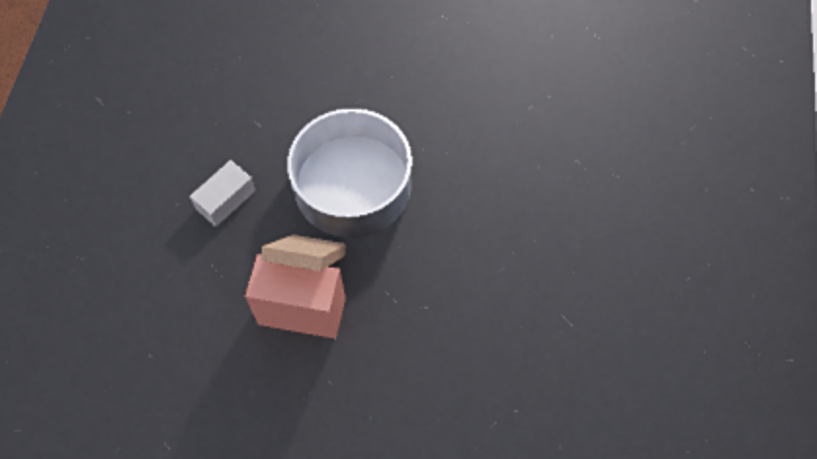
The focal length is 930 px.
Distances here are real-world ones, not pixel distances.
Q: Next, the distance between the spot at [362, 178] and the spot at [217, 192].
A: Roughly 0.157 m.
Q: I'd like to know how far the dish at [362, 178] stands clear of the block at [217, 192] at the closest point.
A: Roughly 0.042 m.
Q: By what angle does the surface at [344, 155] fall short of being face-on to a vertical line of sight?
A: Roughly 0°.
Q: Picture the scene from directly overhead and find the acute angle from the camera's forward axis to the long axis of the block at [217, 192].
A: Roughly 44°.
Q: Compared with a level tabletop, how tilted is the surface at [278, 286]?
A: Roughly 0°.
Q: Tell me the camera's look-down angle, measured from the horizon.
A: Roughly 65°.
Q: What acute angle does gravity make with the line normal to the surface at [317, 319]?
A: Roughly 89°.
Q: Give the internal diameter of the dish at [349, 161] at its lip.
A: Roughly 0.123 m.
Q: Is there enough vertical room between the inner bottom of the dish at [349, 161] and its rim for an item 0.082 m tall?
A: No.
